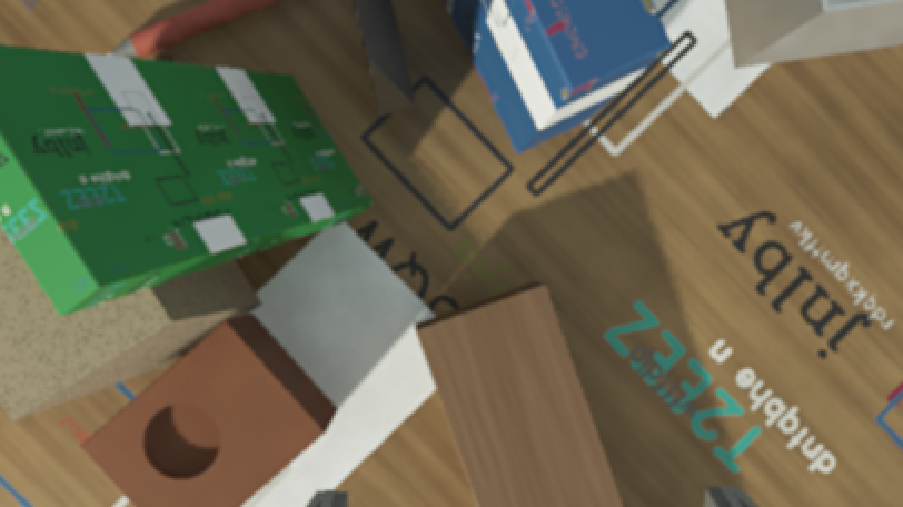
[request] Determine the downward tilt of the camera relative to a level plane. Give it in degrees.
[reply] 86 deg
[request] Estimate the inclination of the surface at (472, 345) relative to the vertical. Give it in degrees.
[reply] 90 deg
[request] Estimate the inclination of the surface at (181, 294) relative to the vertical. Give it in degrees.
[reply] 0 deg
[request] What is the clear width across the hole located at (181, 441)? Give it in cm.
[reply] 2.7 cm
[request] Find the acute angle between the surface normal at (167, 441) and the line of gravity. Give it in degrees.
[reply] 0 deg
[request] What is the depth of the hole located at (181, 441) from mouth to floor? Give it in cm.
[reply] 0.6 cm
